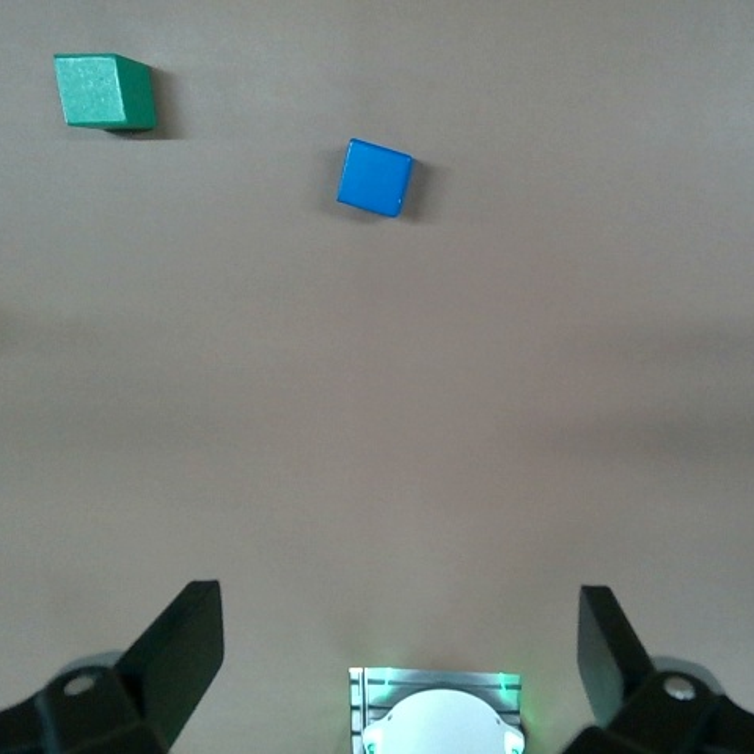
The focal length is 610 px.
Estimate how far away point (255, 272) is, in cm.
55.1
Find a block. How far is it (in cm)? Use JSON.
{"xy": [106, 90], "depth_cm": 45.8}
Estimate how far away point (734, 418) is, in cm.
58.3
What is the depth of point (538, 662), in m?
0.68
